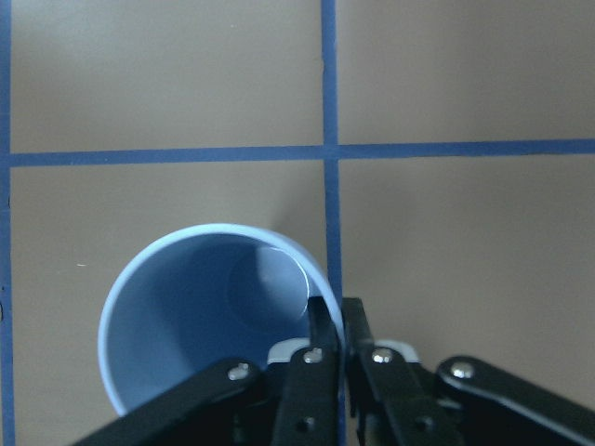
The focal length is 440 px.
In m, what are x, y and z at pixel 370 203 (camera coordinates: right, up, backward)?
(0.043, 0.012, -0.288)

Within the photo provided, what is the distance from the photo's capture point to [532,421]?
89mm

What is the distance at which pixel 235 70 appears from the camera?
0.969 ft

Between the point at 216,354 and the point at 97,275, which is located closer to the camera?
the point at 216,354

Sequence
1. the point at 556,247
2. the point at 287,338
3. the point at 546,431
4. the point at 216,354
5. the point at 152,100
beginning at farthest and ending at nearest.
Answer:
the point at 152,100
the point at 556,247
the point at 287,338
the point at 216,354
the point at 546,431

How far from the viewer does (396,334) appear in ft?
0.941

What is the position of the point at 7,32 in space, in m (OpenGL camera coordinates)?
(-0.213, 0.135, -0.310)

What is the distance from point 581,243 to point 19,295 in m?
0.385

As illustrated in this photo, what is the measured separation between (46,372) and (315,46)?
297mm

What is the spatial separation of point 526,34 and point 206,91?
21.3 centimetres

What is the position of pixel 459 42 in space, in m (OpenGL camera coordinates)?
(0.100, 0.117, -0.282)

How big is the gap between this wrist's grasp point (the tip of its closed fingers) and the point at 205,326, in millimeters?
82

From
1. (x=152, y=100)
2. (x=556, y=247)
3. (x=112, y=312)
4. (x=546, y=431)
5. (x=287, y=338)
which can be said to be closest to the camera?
(x=546, y=431)

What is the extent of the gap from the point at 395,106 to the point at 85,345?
271mm

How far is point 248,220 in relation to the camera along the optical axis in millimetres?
296

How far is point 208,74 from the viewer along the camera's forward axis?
29.7 cm

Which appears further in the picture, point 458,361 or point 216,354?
point 216,354

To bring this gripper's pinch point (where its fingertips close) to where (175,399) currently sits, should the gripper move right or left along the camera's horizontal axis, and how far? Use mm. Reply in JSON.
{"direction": "left", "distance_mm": 41}

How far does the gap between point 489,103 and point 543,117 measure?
0.114 ft

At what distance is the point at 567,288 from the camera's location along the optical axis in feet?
0.906

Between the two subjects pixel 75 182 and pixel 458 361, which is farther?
pixel 75 182

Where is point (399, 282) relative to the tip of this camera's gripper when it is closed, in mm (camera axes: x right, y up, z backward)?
(50, -1, -127)

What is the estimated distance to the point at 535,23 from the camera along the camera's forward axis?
0.912ft

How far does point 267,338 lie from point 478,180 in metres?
0.167

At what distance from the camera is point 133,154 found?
30.2cm

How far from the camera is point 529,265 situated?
0.914 ft

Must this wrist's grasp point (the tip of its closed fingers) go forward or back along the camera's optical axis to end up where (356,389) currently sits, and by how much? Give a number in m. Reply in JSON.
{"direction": "back", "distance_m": 0.039}
